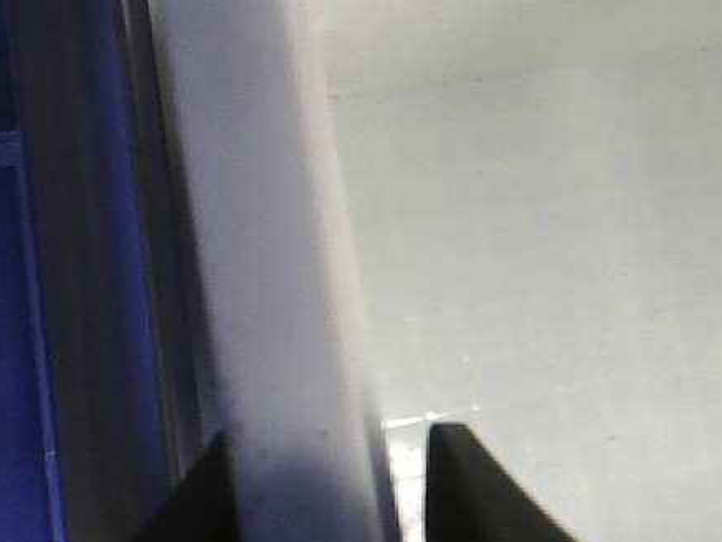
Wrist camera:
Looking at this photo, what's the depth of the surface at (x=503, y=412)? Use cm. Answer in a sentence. The surface at (x=503, y=412) lies at roughly 30.3 centimetres from the camera.
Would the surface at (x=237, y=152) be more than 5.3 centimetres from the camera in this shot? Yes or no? Yes.
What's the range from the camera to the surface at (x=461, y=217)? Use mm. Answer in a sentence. Seen from the camera, the surface at (x=461, y=217) lies at a depth of 311 millimetres.
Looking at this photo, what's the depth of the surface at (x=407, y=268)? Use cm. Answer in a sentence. The range from the camera to the surface at (x=407, y=268) is 30.3 centimetres.
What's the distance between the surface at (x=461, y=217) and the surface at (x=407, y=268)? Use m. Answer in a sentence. The distance separating the surface at (x=461, y=217) and the surface at (x=407, y=268) is roughly 0.030 metres.
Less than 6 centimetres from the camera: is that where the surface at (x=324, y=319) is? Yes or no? No.
